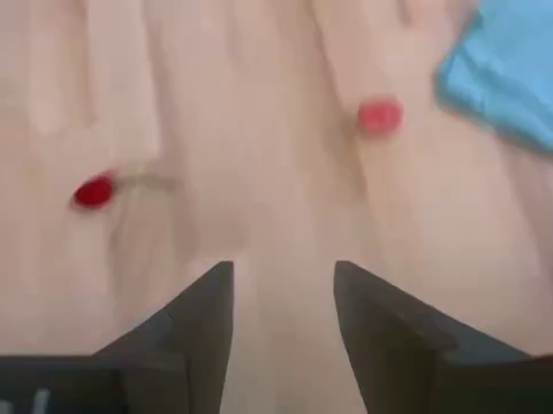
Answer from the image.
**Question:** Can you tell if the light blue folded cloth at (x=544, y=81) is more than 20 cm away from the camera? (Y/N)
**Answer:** Y

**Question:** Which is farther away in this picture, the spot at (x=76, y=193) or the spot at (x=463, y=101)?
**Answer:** the spot at (x=463, y=101)

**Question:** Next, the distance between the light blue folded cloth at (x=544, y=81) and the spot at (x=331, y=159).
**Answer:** around 18.2 cm

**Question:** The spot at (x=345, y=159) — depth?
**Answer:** around 28.0 cm

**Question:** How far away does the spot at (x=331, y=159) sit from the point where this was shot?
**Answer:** around 27.9 cm

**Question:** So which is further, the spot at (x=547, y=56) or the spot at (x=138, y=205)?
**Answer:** the spot at (x=547, y=56)

